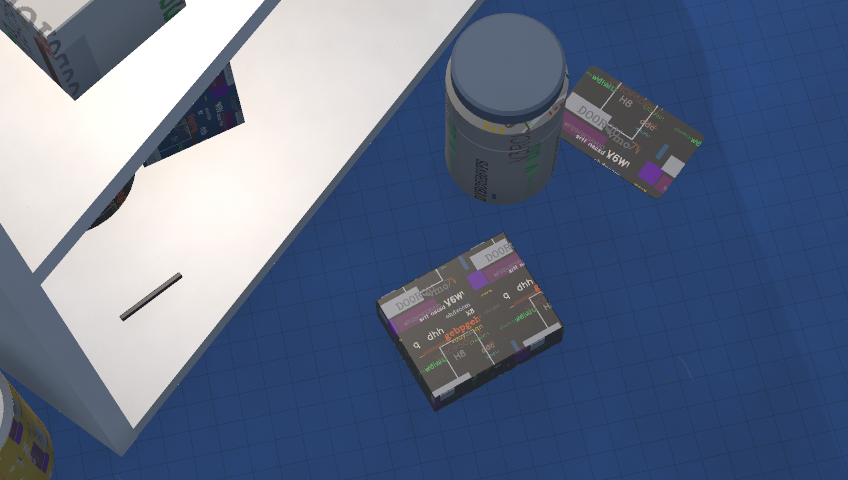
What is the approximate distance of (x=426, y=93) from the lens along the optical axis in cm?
108.1

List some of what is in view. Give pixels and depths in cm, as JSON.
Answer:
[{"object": "card", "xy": [627, 132], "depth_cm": 106.9}]

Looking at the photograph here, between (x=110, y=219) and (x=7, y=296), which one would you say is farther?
(x=110, y=219)

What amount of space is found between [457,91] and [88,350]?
0.27 m

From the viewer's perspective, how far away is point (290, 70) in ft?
3.51

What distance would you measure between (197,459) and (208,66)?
0.30 meters

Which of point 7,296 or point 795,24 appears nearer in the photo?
point 7,296

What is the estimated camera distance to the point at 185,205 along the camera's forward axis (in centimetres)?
103.8

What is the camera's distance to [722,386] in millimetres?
1009

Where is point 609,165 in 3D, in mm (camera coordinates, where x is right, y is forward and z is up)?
(115, 1060, 46)

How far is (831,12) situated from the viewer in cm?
109.9

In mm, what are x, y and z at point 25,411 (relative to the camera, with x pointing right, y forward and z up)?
(-217, 931, -94)

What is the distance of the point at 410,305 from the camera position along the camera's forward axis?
99.9 cm

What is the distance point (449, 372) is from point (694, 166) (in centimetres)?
21.1

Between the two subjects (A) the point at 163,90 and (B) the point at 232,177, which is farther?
(B) the point at 232,177

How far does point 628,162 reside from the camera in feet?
3.48

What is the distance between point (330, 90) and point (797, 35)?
0.30m

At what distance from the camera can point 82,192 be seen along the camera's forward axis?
0.76m
